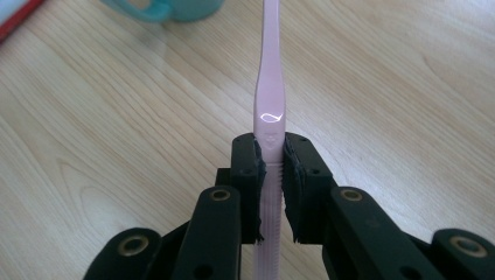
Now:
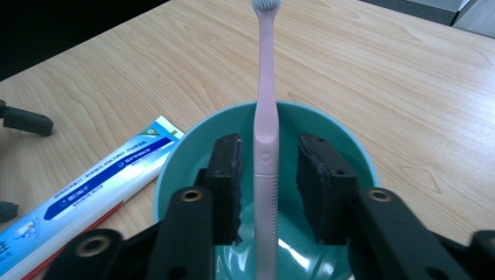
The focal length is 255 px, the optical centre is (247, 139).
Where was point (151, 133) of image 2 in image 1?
out of view
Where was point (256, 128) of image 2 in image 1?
moved
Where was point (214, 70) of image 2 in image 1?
out of view
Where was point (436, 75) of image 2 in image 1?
out of view
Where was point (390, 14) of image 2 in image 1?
out of view
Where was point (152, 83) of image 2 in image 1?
out of view
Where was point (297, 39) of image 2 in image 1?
out of view
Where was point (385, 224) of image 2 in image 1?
on the gripper
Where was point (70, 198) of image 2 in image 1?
out of view
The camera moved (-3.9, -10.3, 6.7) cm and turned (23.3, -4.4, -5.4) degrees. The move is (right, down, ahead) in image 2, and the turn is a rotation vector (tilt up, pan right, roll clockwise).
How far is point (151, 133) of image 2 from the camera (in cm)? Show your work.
In image 1: out of view, so can't triangulate
Estimated depth ≈ 23.9 cm
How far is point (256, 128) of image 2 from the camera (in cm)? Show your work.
In image 1: it moved, so can't triangulate
Estimated depth ≈ 10.4 cm
